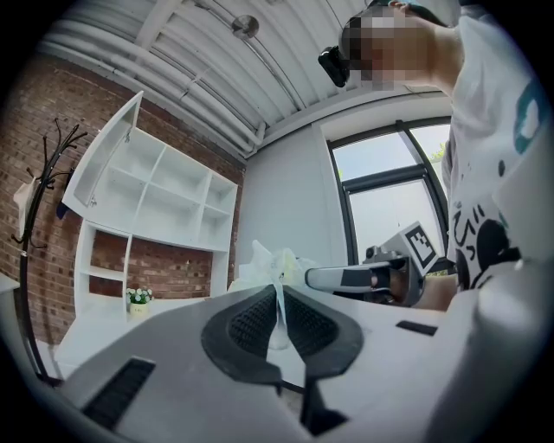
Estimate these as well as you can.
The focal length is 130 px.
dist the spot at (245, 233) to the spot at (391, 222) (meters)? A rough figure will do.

Best guess: 1.5 meters.

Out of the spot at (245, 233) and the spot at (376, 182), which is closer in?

The spot at (376, 182), by the look of it.

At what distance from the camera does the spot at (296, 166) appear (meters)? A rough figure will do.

About 1.3 meters.

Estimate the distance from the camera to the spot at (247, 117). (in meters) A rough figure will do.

Approximately 1.4 meters.

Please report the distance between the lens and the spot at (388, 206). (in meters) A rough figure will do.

Depth: 1.0 meters.

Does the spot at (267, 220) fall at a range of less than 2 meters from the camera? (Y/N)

Y

